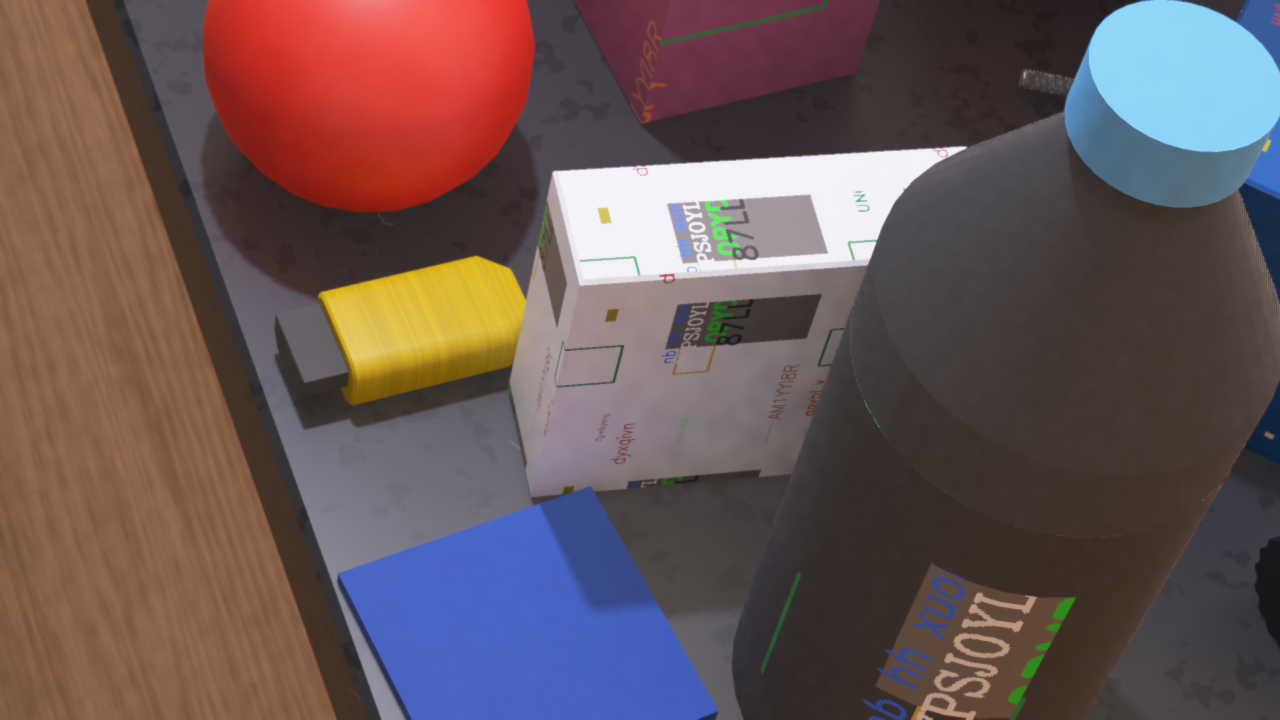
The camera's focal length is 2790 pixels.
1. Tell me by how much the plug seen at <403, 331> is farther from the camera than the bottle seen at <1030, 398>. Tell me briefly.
About 14.0 cm further away.
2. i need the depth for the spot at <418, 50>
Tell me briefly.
Estimated at 56.4 cm.
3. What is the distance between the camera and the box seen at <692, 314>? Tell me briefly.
About 53.0 cm from the camera.
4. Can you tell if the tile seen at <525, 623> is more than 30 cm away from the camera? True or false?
True.
